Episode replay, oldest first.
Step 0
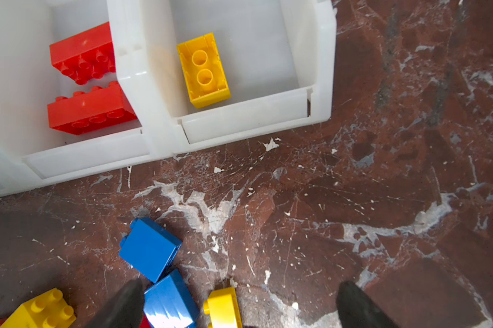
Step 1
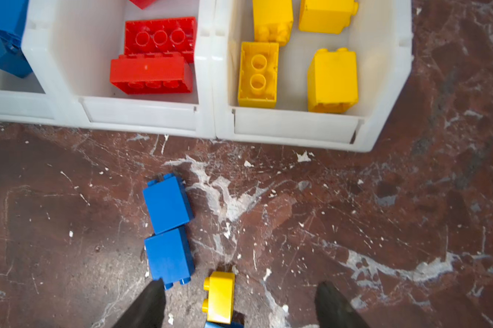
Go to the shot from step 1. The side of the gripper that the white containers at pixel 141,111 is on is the left.
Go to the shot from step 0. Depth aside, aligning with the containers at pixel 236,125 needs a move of zero centimetres to the right and two centimetres up.
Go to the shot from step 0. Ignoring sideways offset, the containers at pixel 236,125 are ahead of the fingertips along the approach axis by eleven centimetres.
